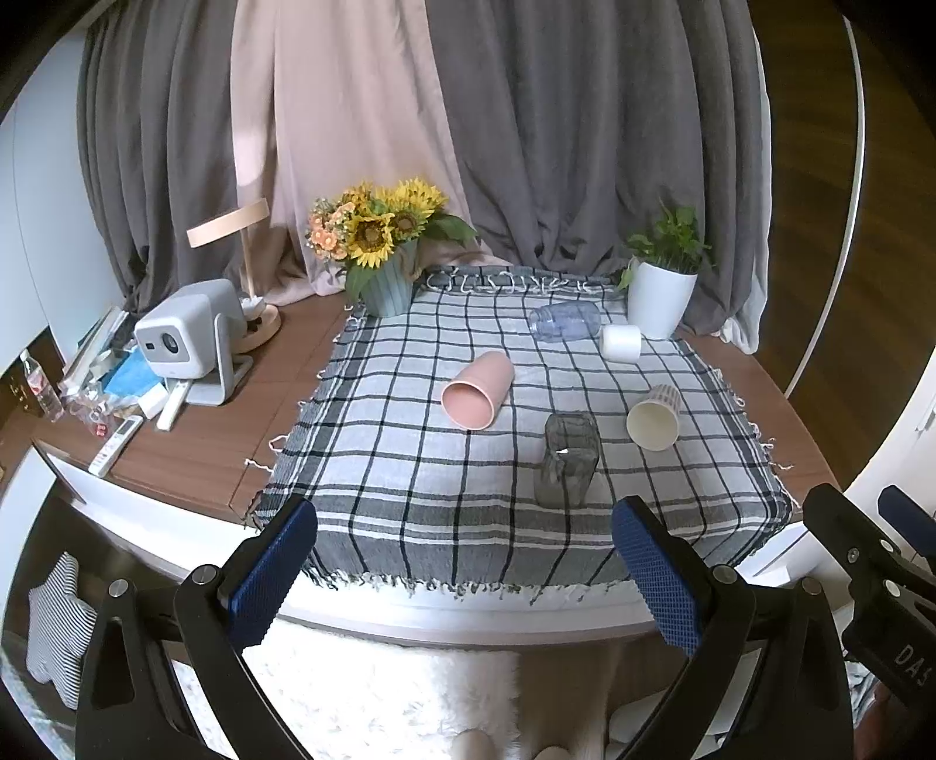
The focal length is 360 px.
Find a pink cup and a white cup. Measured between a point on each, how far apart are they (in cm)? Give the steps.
Pink cup: pixel (472, 399), depth ≈ 47.4 cm
White cup: pixel (654, 415), depth ≈ 42.0 cm
Offset in the image plane ≈ 23.7 cm
Depth offset = 47.4 - 42.0 = 5.4 cm
Distance = sqrt(offset in the image plane^2 + depth offset^2) = sqrt(23.7^2 + 5.4^2) = 24.3 cm
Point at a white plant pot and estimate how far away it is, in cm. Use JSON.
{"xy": [658, 294], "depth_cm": 59.3}
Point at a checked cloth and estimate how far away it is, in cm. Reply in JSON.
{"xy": [417, 500], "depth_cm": 39.4}
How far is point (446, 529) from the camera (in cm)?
36.4
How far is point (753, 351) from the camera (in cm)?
62.3
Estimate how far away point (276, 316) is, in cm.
69.6
